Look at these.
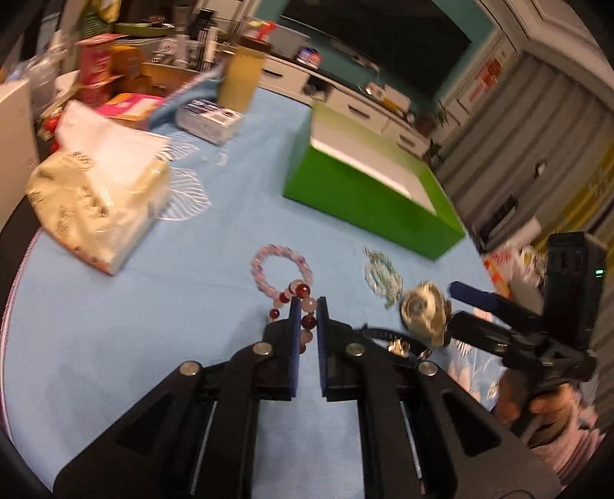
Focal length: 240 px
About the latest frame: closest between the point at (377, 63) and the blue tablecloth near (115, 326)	The blue tablecloth near (115, 326).
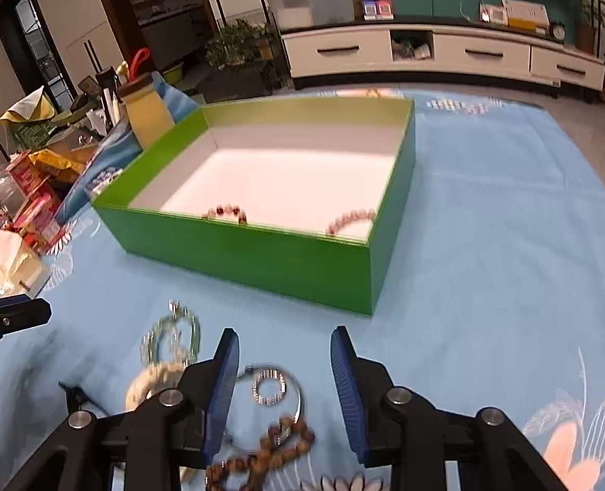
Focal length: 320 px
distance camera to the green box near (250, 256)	211 millimeters.
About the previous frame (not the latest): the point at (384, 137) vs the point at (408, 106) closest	The point at (384, 137).
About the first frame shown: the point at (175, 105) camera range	243 millimeters.
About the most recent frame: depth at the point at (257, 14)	1668 millimeters.
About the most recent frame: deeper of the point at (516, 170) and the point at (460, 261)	The point at (516, 170).
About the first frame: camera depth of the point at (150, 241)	162 millimeters.
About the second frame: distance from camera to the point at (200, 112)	383 millimeters.
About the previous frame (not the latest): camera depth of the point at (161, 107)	225 millimeters.
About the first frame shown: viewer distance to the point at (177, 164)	223 millimeters.
